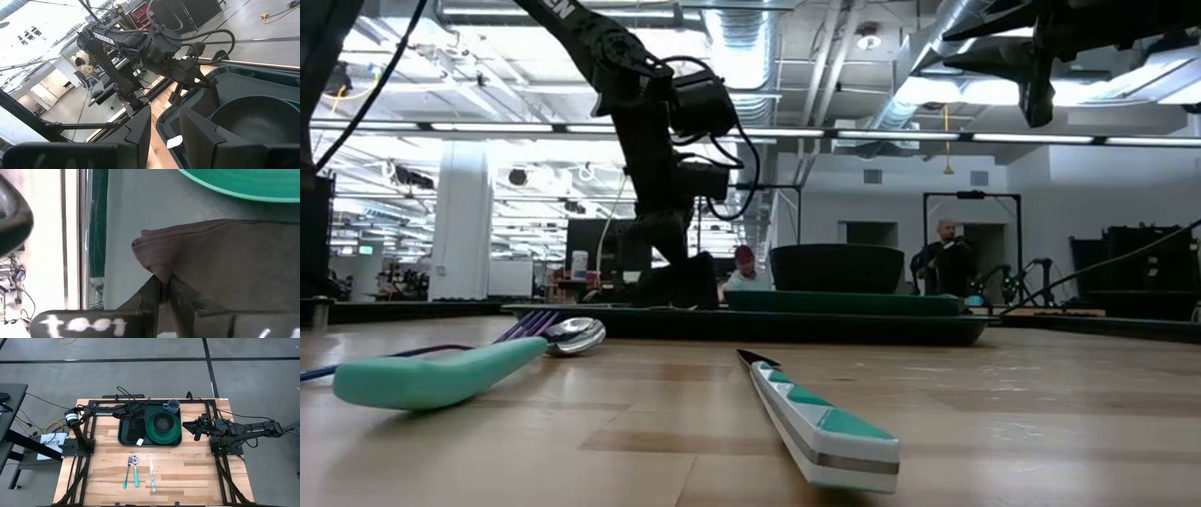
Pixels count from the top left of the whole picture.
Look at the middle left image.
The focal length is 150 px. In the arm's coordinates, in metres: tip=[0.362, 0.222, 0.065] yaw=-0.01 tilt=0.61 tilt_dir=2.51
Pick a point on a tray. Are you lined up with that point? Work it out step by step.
Tray: pixel (127, 221)
Spot straight below the gripper: (183, 274)
Gap right in the image: about -0.086 m
Gap up in the image: about 0.064 m
Image right, in the arm's axes = (cos(yaw), sin(yaw)) = (cos(-0.01), sin(-0.01)) = (1.000, -0.010)
Image up, in the arm's axes = (-sin(yaw), cos(yaw)) = (0.010, 1.000)
Move = gap right * image right + gap up * image up = -0.086 * (1.000, -0.010) + 0.064 * (0.010, 1.000) = (-0.085, 0.065) m
Target = tip + move = (0.362, 0.222) + (-0.085, 0.065) = (0.277, 0.287) m
Length of the move = sqrt((-0.085)^2 + 0.065^2) = 0.107 m
Lined up (within 0.02 m)? 0.107 >= 0.02, so no
